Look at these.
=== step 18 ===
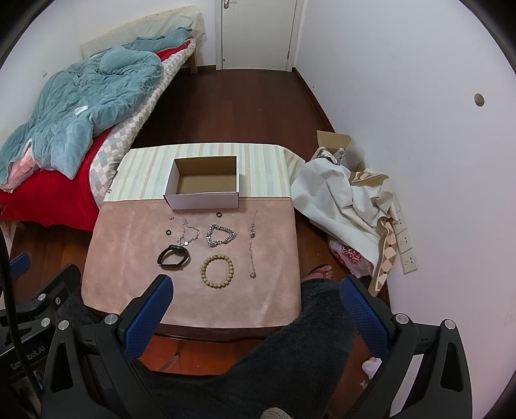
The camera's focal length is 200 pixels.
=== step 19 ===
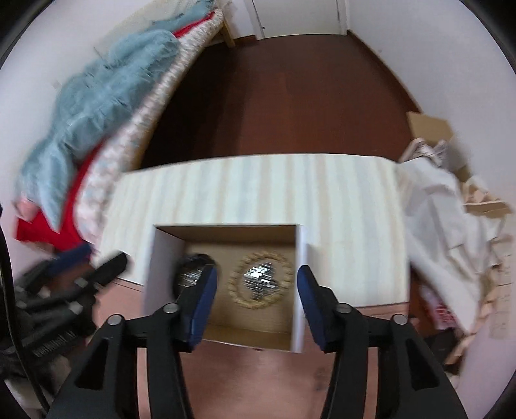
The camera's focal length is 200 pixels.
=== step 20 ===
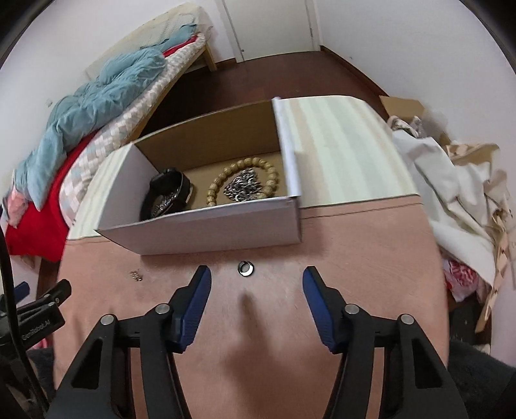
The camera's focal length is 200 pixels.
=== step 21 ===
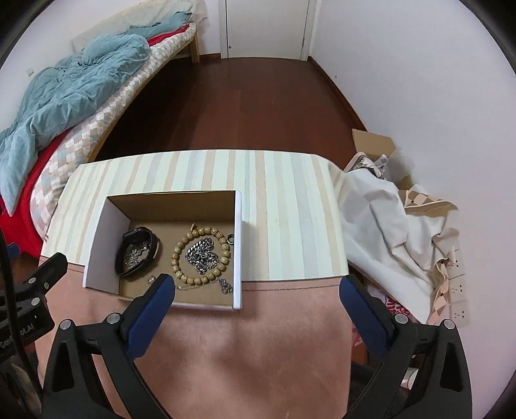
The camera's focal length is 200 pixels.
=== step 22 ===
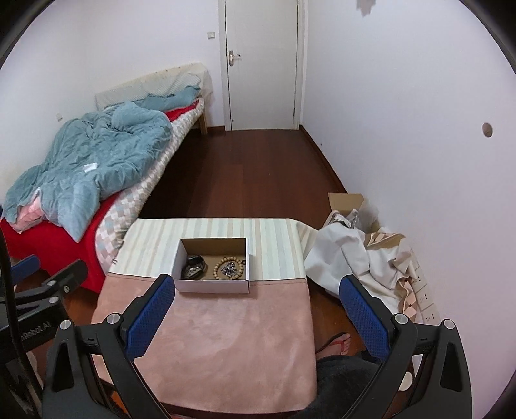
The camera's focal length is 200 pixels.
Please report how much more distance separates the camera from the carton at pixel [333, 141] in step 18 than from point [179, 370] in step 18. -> 39.4 centimetres
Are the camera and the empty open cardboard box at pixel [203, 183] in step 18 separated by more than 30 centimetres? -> yes
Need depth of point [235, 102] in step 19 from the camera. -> 103.3 centimetres
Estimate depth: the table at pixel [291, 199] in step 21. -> 28.8 centimetres
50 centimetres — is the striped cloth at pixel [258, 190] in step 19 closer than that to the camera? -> yes
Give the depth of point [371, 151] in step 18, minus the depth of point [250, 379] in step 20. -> 76.9 centimetres
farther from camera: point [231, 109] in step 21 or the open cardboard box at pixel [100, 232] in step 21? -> point [231, 109] in step 21
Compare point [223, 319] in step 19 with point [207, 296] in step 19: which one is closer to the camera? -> point [207, 296] in step 19
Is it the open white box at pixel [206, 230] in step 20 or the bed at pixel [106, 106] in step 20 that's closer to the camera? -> the open white box
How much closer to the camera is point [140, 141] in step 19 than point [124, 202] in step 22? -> 16.7 centimetres
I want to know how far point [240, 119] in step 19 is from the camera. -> 96.7 centimetres
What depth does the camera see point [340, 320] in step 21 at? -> 21.3 centimetres
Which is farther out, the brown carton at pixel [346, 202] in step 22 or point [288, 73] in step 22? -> point [288, 73] in step 22
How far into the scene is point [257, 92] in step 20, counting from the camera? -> 117.9 centimetres
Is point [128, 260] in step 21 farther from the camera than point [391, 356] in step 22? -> yes
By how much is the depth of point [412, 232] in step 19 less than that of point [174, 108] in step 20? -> 86.7 centimetres
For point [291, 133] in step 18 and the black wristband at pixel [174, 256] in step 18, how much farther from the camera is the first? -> 91.2 centimetres
